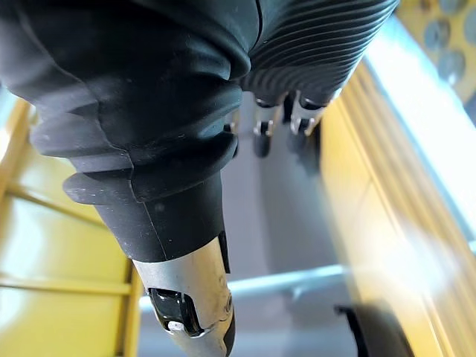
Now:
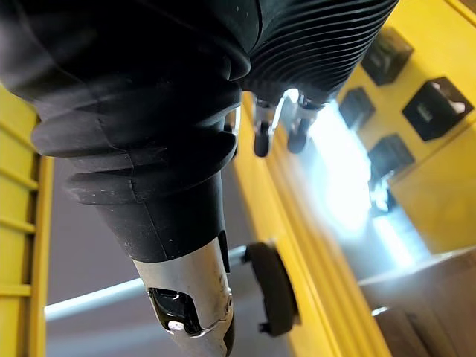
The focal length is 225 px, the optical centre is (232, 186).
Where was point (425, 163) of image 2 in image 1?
out of view
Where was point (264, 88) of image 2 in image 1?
on the gripper
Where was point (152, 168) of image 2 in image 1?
on the gripper
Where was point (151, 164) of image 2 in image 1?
on the gripper
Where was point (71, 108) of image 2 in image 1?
on the gripper
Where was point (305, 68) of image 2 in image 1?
on the gripper
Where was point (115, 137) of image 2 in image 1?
on the gripper
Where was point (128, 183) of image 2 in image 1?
on the gripper
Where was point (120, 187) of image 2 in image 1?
on the gripper
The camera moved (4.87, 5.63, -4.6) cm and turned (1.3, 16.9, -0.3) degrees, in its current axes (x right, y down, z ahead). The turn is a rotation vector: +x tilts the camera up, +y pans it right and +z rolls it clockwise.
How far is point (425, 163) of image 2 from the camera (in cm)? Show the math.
Match in image 1: out of view, so can't triangulate
Depth ~ 59.6 cm
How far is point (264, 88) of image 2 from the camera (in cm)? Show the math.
Match in image 1: it moves with the camera, so can't triangulate
Depth ~ 12.6 cm
